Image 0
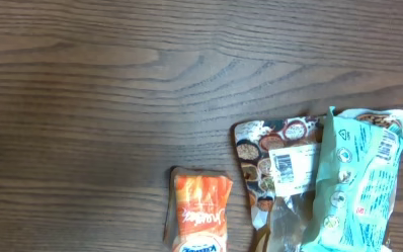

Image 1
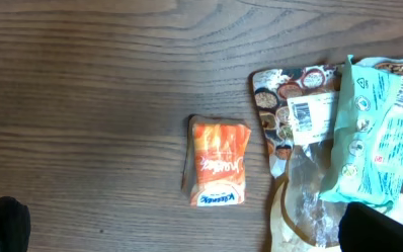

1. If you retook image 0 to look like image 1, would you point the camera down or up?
Down
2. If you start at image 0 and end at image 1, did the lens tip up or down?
Down
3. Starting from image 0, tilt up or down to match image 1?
Down
